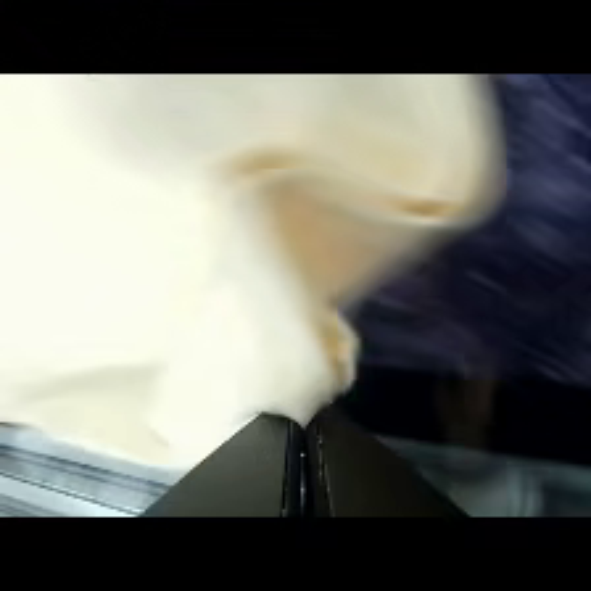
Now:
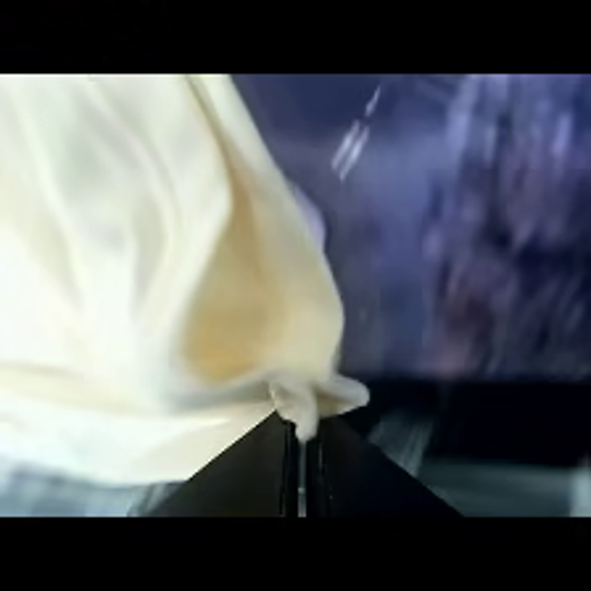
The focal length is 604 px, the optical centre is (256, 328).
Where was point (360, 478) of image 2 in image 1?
on the gripper
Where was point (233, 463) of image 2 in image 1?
on the gripper
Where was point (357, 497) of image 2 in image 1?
on the gripper
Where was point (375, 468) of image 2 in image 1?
on the gripper
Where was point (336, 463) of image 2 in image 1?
on the gripper
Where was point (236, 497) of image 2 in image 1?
on the gripper
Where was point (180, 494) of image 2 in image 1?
on the gripper
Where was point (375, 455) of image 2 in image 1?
on the gripper
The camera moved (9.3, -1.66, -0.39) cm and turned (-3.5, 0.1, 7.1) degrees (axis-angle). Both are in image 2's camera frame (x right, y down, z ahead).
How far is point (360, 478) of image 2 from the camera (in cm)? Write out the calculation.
Match in image 1: it moves with the camera, so can't triangulate
Depth ≈ 11.5 cm
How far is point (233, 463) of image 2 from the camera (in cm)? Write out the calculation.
Match in image 1: it moves with the camera, so can't triangulate
Depth ≈ 12.2 cm
